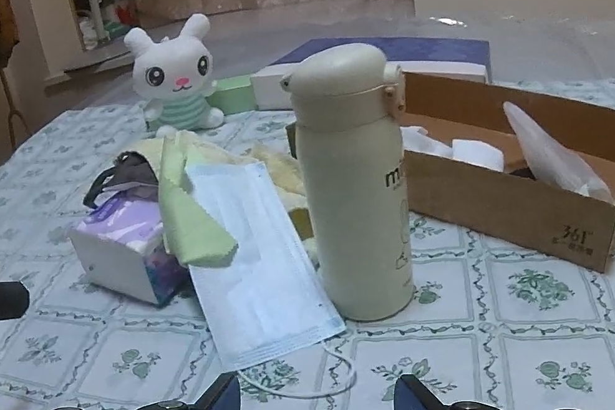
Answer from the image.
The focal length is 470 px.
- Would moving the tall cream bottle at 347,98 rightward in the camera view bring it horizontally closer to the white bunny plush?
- no
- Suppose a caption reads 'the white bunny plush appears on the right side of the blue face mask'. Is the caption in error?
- yes
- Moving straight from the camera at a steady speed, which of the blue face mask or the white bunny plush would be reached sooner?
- the blue face mask
